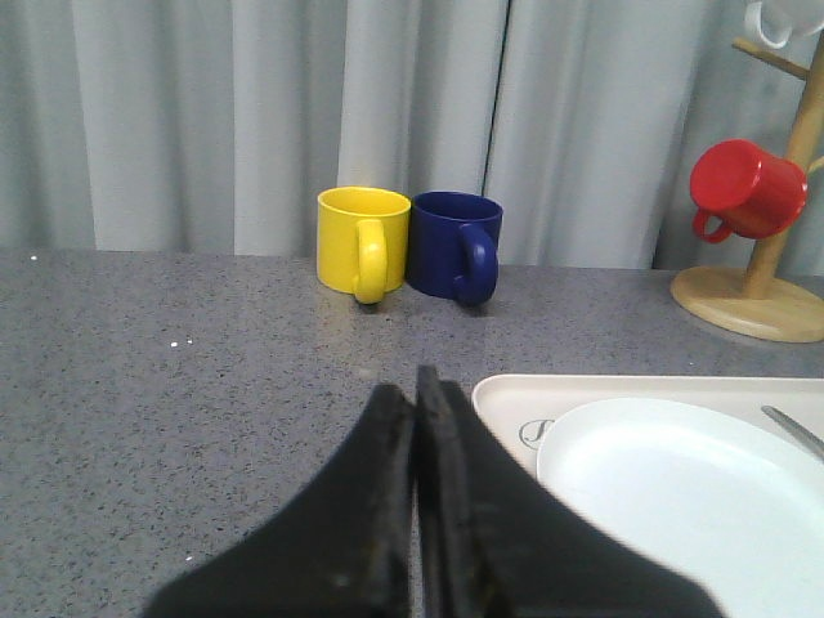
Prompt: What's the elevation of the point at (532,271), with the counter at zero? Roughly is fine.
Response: 0 cm

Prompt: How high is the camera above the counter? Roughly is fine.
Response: 26 cm

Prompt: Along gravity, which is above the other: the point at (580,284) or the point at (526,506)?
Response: the point at (526,506)

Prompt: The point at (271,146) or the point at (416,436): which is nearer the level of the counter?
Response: the point at (271,146)

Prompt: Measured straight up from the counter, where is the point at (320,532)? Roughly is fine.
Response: 21 cm

